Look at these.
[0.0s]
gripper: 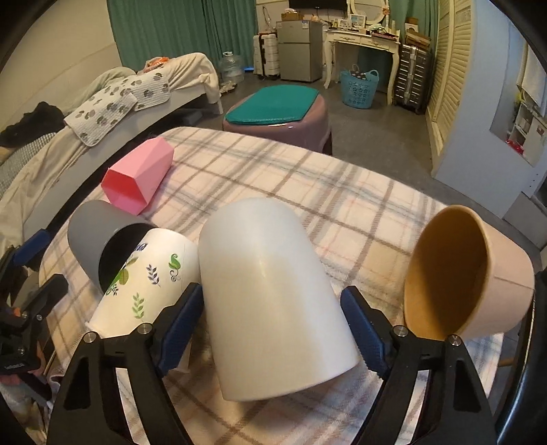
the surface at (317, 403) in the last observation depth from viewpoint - 10.0cm.
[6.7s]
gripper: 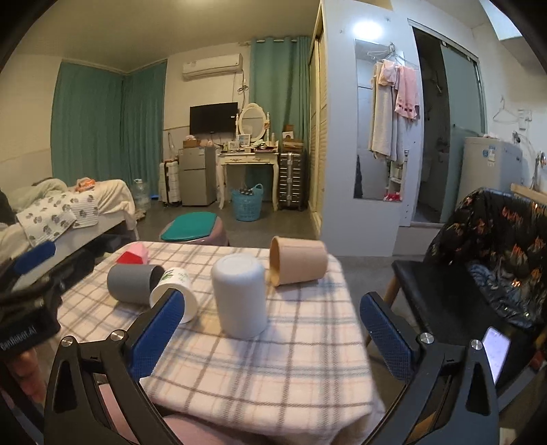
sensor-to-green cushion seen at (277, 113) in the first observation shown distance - 43.1cm.
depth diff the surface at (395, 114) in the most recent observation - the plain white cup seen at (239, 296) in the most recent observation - 82.6cm.
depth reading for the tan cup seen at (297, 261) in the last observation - 34.5cm.
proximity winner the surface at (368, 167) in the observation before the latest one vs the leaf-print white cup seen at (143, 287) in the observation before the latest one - The leaf-print white cup seen at (143, 287) in the observation before the latest one.
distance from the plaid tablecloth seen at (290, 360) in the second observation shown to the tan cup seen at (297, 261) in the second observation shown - 16.3cm.
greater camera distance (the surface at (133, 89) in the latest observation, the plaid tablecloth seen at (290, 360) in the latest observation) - The surface at (133, 89) in the latest observation.
